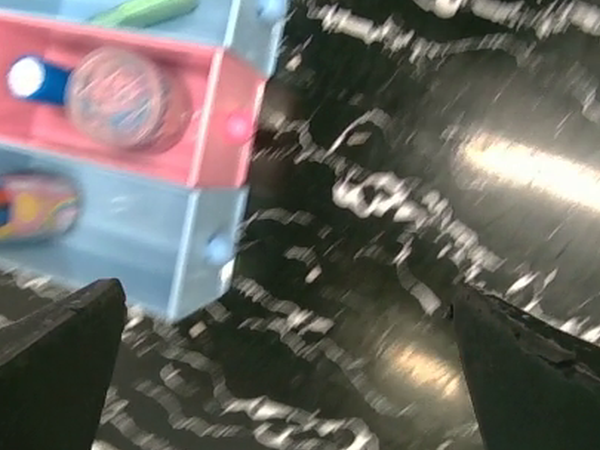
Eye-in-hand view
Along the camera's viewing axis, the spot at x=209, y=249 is 338 millimeters out.
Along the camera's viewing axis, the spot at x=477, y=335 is 134 millimeters out.
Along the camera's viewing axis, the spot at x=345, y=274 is 367 millimeters out.
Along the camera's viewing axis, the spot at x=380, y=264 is 362 millimeters out.
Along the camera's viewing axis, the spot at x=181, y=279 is 312 millimeters out.
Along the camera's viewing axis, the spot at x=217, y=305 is 389 millimeters out.
